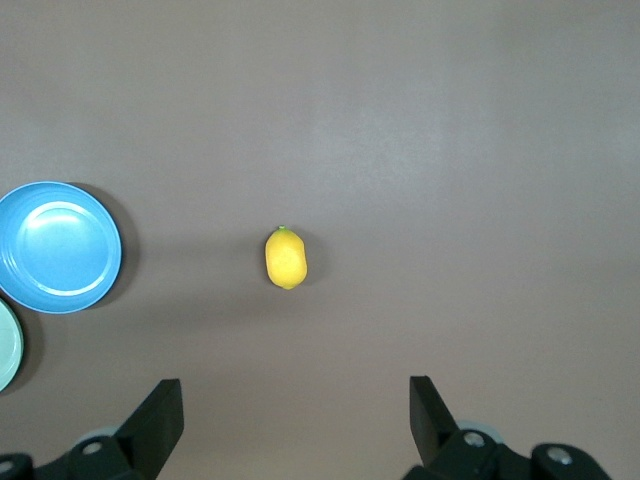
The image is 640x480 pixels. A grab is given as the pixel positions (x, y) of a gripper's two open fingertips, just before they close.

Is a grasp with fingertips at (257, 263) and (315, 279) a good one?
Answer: Yes

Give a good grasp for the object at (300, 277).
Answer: [[260, 260], [312, 253]]

